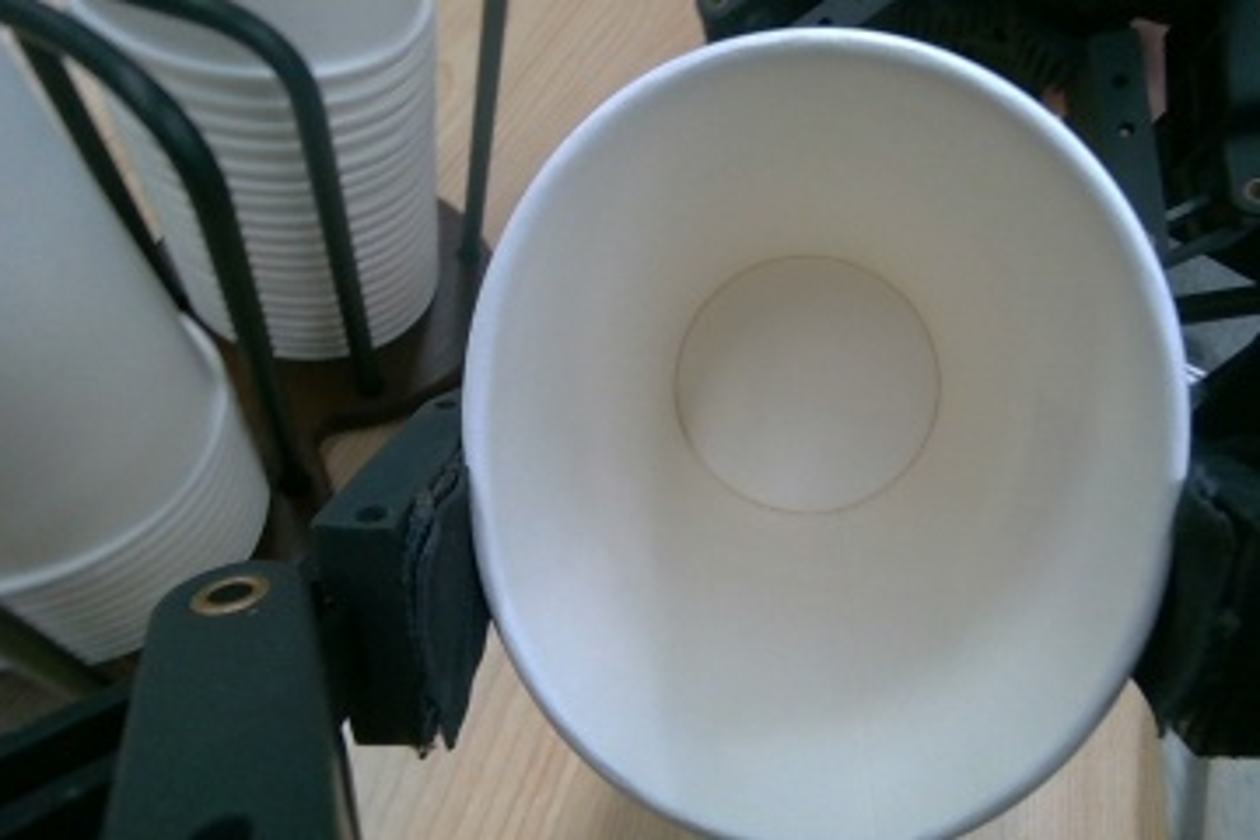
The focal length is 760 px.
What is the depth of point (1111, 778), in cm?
23.9
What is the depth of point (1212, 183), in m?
0.156
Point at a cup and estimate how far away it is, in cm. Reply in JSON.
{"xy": [824, 411], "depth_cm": 14.0}
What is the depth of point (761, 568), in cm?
12.3
